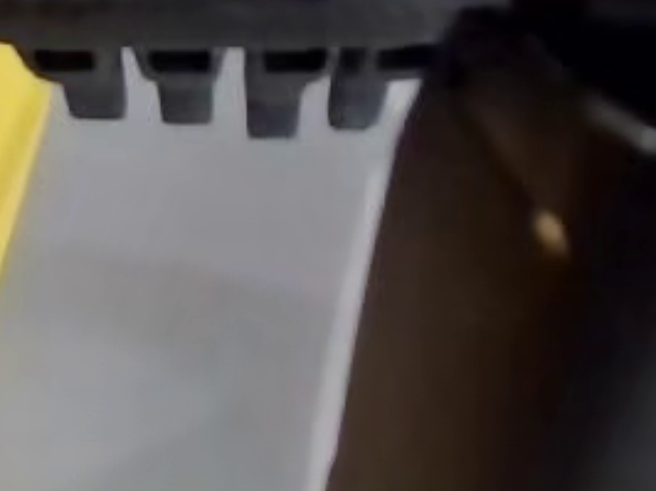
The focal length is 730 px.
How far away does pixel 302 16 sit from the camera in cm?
7.2

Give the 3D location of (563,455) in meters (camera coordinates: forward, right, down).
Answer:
(0.049, 0.014, 0.013)

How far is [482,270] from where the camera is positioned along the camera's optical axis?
52mm

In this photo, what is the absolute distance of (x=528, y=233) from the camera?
4.8 cm

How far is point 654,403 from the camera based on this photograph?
0.152ft

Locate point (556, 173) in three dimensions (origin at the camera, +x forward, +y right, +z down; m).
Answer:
(0.047, 0.014, -0.004)

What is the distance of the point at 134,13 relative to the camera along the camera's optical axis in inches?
2.84

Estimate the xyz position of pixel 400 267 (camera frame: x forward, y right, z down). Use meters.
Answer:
(0.061, 0.006, 0.002)

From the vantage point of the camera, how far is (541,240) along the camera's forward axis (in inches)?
1.87

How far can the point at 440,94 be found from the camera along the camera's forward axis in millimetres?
58

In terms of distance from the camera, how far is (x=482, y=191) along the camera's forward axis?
5.2cm

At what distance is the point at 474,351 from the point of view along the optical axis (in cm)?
5.3
